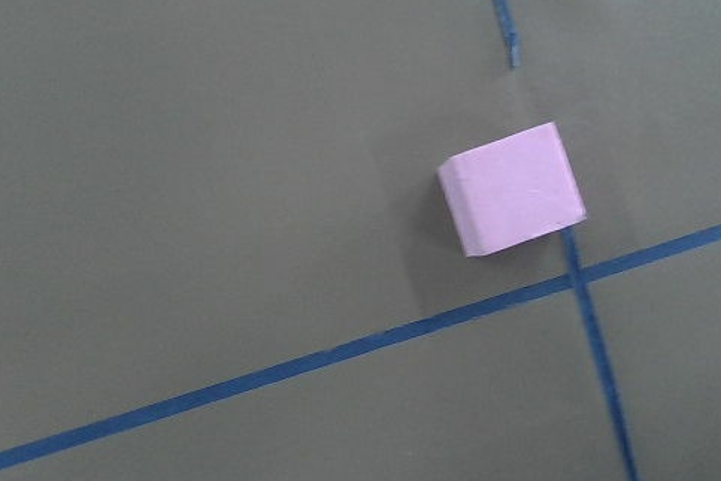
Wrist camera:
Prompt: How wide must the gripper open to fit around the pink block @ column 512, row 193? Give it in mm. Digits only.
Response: 75

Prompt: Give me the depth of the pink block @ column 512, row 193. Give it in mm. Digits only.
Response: 383

